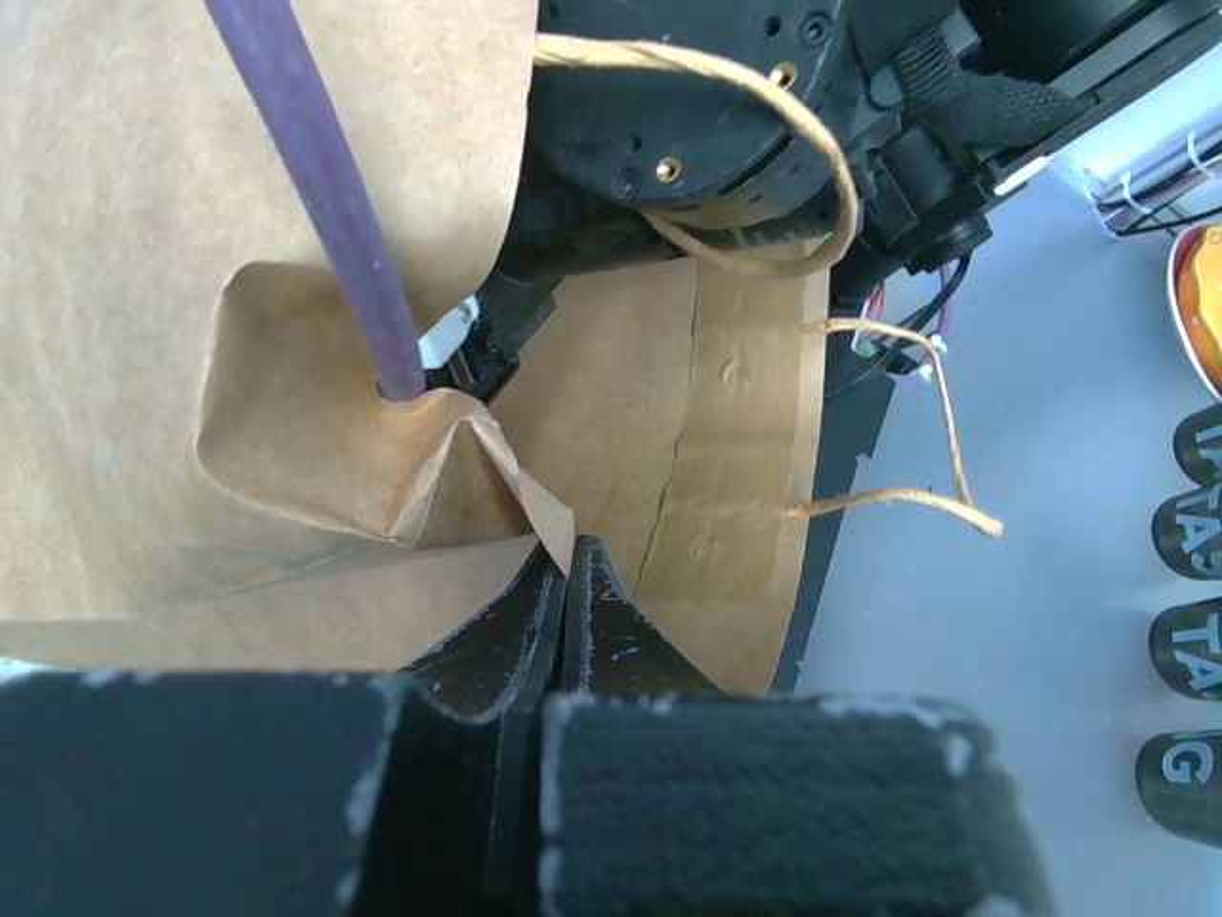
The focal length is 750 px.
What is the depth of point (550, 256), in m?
0.213
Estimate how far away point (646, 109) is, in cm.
11.9
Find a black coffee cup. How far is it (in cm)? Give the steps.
Location: (1177, 765)
Edge pixels: (1179, 734), (1179, 835)
Span in pixels = 835 − 734 = 101 px
Physical span ≈ 6.3 cm
Depth = focal length × physical span ÷ span in pixels = 750 × 6.3 ÷ 101 = 46.8 cm
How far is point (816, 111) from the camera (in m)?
0.122
